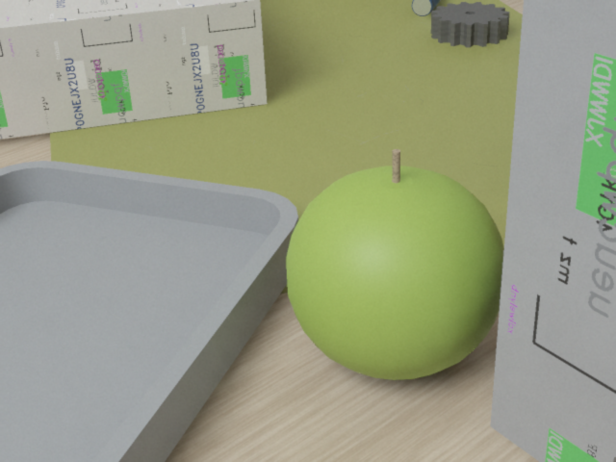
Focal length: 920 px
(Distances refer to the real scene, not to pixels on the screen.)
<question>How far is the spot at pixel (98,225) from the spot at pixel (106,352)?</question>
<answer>89mm.</answer>
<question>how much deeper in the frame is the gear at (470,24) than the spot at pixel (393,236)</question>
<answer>295mm.</answer>
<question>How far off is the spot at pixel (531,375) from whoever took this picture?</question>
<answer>255mm.</answer>
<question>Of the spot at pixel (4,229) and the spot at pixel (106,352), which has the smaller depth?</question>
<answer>The spot at pixel (106,352).</answer>
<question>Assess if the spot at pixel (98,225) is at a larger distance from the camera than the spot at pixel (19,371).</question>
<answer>Yep.</answer>
